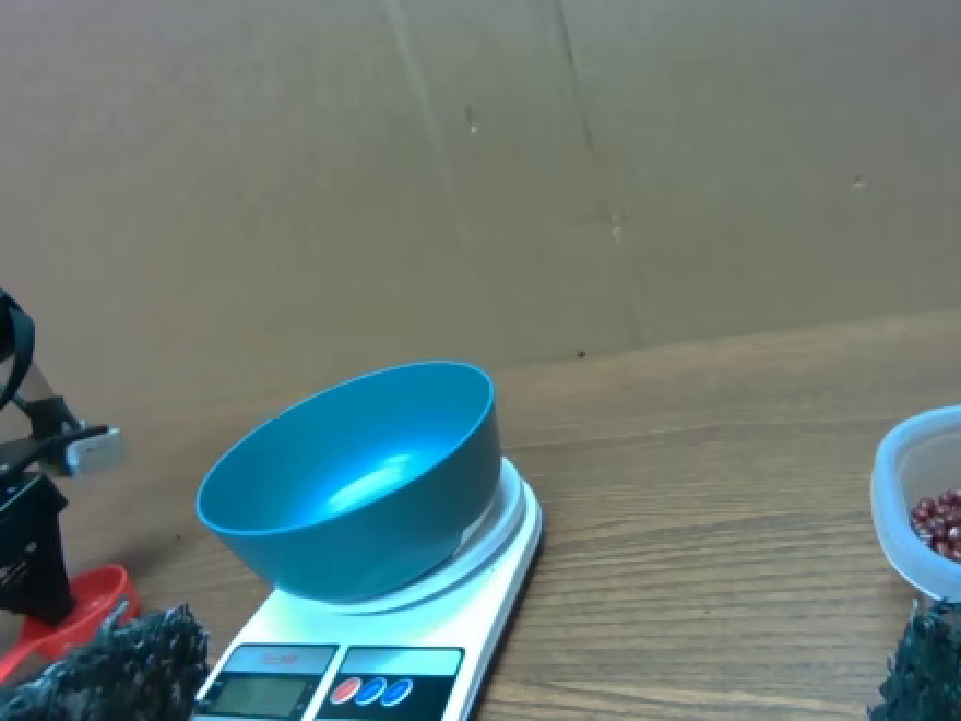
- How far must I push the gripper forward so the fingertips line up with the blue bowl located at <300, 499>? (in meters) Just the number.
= 0.299
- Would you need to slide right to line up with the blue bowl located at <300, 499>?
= No
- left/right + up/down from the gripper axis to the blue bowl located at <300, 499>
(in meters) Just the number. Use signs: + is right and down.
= (-0.159, 0.173)
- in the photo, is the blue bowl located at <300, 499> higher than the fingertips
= Yes
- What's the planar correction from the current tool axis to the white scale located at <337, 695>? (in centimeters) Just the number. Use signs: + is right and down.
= (-10.3, 19.9)
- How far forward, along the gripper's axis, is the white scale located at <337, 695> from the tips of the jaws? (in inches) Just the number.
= 6.7
